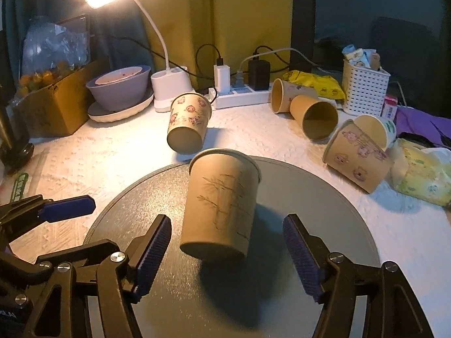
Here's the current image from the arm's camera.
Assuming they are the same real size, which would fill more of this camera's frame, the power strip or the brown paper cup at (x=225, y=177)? the brown paper cup
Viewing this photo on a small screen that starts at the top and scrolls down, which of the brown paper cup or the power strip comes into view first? the power strip
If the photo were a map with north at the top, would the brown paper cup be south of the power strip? yes
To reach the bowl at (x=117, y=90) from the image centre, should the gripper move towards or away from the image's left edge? towards
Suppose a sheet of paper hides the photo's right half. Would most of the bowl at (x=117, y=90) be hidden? no
